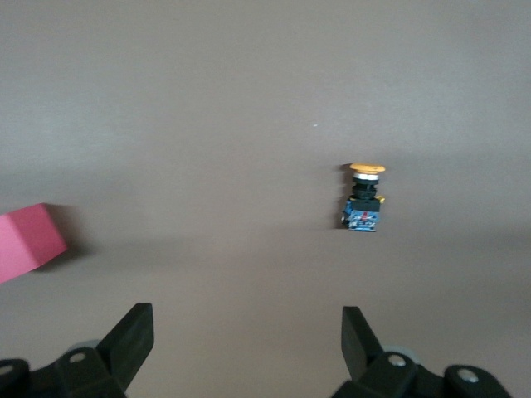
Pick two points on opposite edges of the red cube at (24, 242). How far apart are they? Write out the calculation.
Real span ≈ 5.9 cm
Endpoints: (11, 211), (35, 268)
Span in the image = √((35 − 11)² + (268 − 211)²) = 62 px
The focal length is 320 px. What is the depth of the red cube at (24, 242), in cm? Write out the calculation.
Depth = focal length × real span / span in the image = 320 × 5.9 / 62 = 30.5 cm
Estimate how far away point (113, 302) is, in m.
0.382
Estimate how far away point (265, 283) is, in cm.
40.2
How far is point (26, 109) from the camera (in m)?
0.336
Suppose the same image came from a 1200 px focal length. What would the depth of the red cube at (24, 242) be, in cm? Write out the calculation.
Depth = focal length × real span / span in the image = 1200 × 5.9 / 62 = 114.2 cm
